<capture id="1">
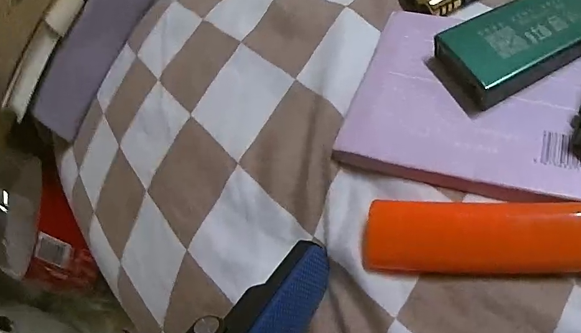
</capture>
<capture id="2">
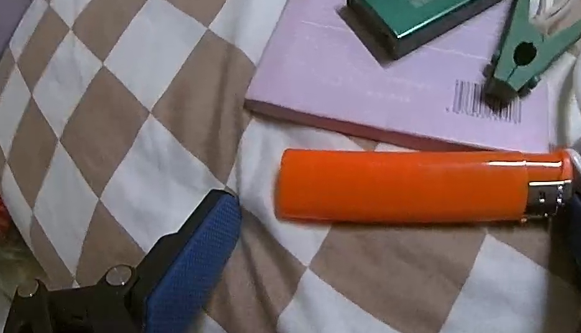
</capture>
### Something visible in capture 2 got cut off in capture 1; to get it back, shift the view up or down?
Down.

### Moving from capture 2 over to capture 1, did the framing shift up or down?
Up.

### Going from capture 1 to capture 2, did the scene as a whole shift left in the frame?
Yes.

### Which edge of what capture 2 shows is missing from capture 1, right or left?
Right.

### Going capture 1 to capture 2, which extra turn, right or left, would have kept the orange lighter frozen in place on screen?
Left.

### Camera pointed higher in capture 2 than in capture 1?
No.

